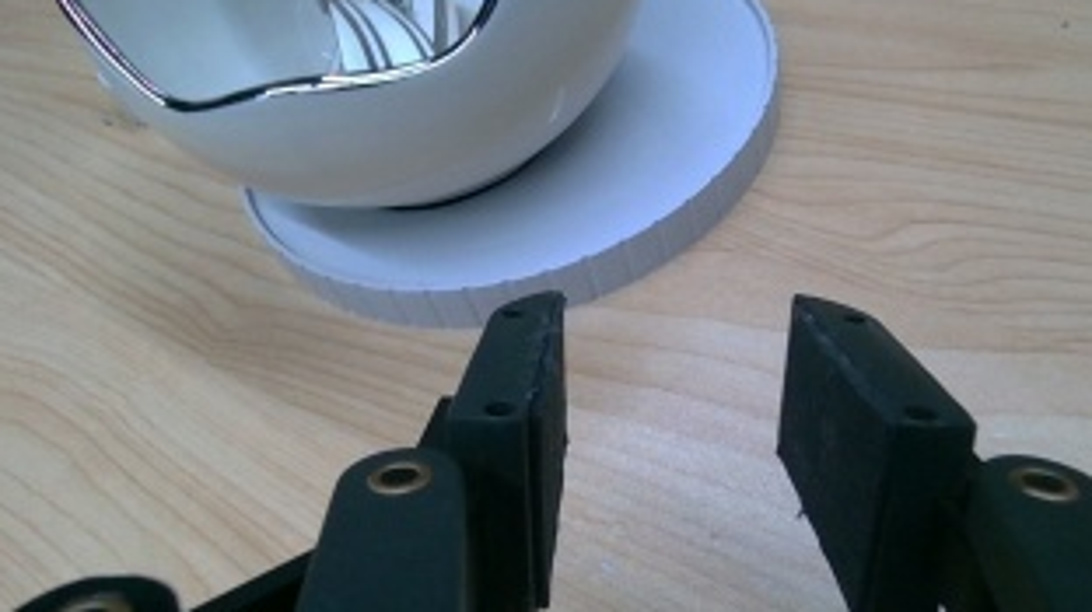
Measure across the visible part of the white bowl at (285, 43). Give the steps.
Actual size ~ 11.1 cm
Edges: (99, 59), (617, 59)
Size in pixels = 617 - 99 = 518 px
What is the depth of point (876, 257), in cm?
18.8
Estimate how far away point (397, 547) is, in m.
0.06
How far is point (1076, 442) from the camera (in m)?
0.15
